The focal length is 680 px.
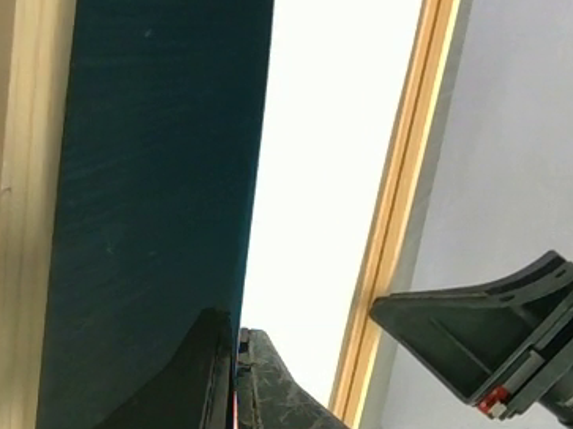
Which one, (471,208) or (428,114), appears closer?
(428,114)

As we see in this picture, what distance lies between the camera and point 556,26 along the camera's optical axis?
0.559 m

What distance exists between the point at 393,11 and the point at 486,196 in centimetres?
29.2

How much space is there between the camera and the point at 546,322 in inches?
15.67

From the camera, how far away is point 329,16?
0.949 feet

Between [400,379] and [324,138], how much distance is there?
0.445 metres

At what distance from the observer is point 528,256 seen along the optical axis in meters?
0.619

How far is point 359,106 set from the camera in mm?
351

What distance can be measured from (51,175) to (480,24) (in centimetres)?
50.7

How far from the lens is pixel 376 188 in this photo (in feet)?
1.369

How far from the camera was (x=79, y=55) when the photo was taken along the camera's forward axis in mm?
145

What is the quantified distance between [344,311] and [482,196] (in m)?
0.255

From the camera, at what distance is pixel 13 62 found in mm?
119

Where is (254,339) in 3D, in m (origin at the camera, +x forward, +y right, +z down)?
(0.129, -0.006, 0.024)

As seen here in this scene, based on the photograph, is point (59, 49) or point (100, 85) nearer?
point (59, 49)

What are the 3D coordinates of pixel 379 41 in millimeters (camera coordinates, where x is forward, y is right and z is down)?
(357, 47, -88)

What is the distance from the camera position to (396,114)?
1.360 feet

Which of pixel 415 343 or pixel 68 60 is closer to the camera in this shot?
pixel 68 60

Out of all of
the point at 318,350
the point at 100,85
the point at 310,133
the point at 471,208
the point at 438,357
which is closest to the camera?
the point at 100,85

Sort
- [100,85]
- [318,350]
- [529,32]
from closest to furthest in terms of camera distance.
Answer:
1. [100,85]
2. [318,350]
3. [529,32]

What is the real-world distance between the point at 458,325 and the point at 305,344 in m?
0.105

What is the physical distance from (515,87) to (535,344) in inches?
10.32

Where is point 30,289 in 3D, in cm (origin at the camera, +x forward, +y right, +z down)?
(13.9, -5.3, 1.6)
